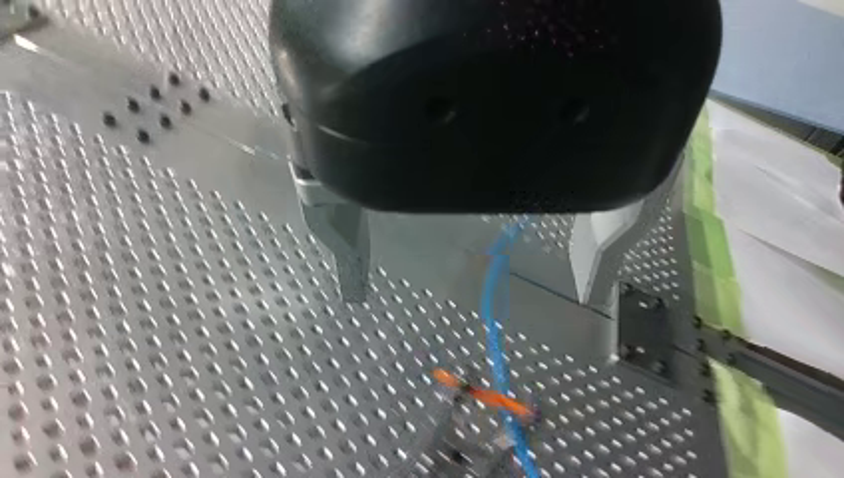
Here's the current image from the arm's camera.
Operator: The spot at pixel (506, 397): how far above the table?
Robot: 0.0 centimeters
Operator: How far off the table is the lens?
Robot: 32.3 centimeters
